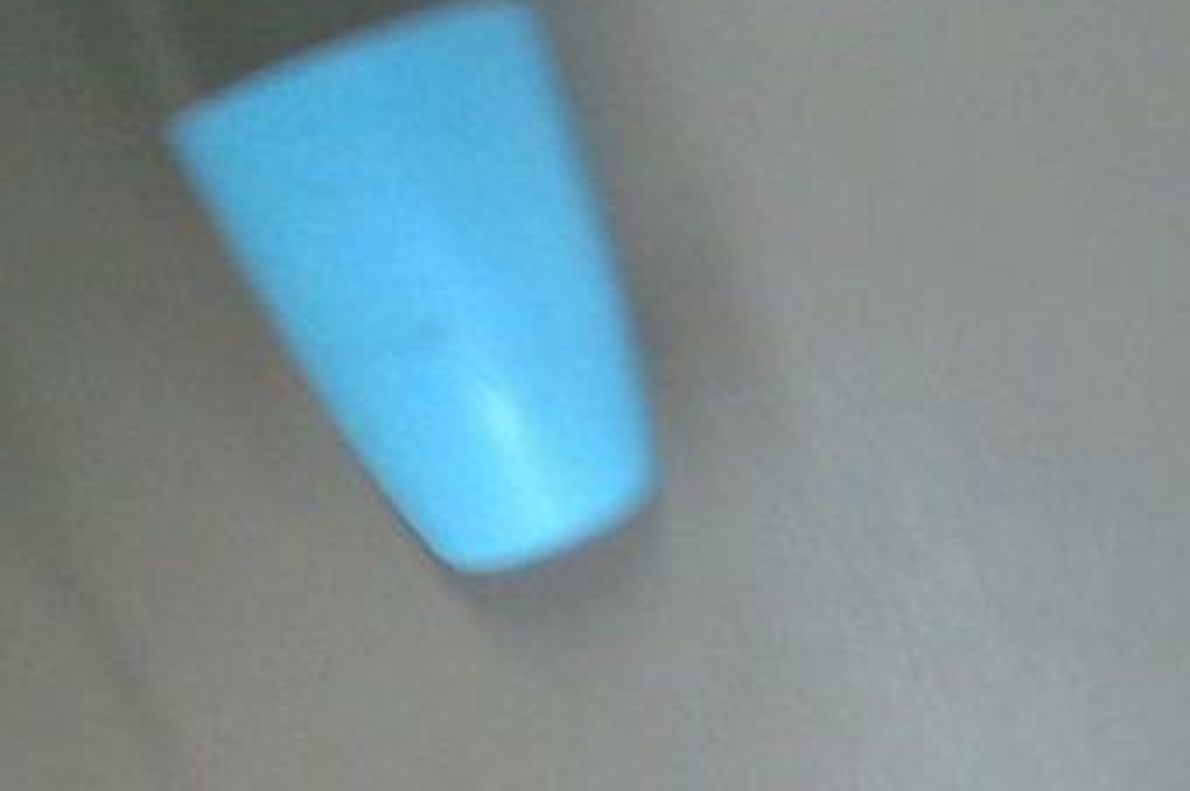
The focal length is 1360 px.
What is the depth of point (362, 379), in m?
0.281
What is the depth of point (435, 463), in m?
0.288
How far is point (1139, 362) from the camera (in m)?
0.336
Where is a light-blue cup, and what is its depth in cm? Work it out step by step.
Pixel: (393, 183)
Opposite edges: (342, 41), (517, 565)
Apparent span = √((517 - 342)² + (565 - 41)²) = 552 px
Physical span ≈ 11.3 cm
Distance = focal length · physical span / apparent span = 1360 · 11.3 / 552 = 27.8 cm
